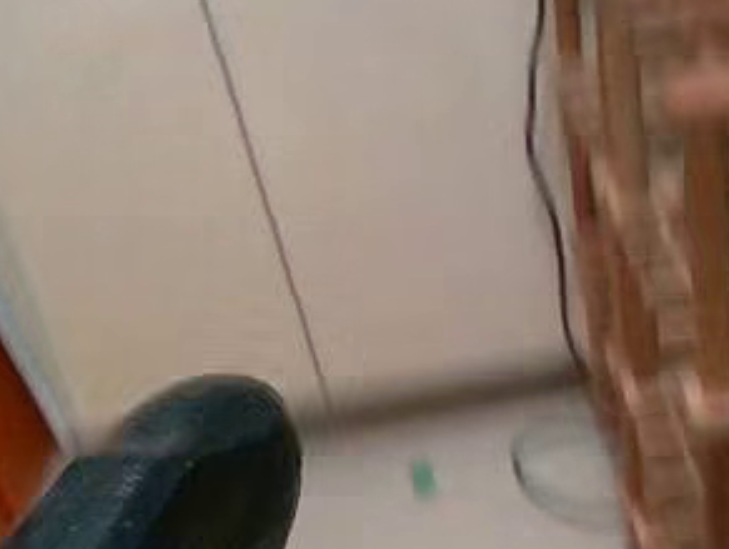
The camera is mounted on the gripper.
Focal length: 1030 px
Q1. distance from camera to the point at column 229, row 99?
A1. 37.9 inches.

Q2. Distance of the point at column 181, row 3 from the lens?
A2. 35.9 inches.

Q3. So how far is the point at column 229, row 99 from the point at column 567, row 204?
A3. 13.8 inches.

Q4. the point at column 567, row 204 vs the point at column 256, row 432, which is further away
A4. The point at column 567, row 204.

Q5. Report the depth value at the point at column 48, row 452.
A5. 48.7 inches.

